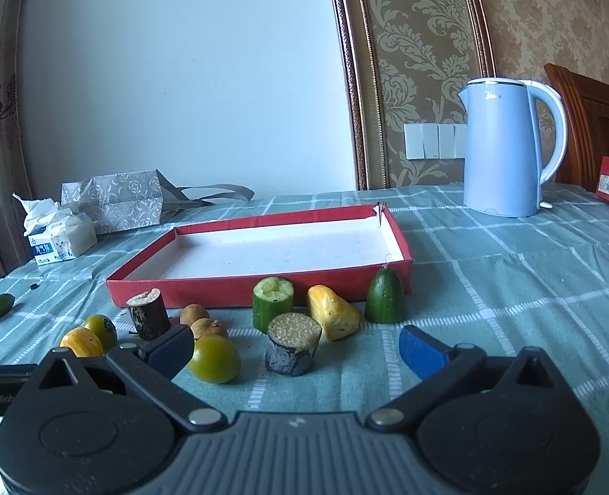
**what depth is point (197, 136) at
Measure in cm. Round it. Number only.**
82

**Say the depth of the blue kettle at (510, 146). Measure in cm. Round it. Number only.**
41

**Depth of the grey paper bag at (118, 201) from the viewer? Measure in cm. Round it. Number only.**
59

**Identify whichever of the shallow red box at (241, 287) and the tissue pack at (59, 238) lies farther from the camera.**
tissue pack

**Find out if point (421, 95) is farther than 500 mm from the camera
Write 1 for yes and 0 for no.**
1

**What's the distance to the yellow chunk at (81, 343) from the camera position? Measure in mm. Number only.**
189

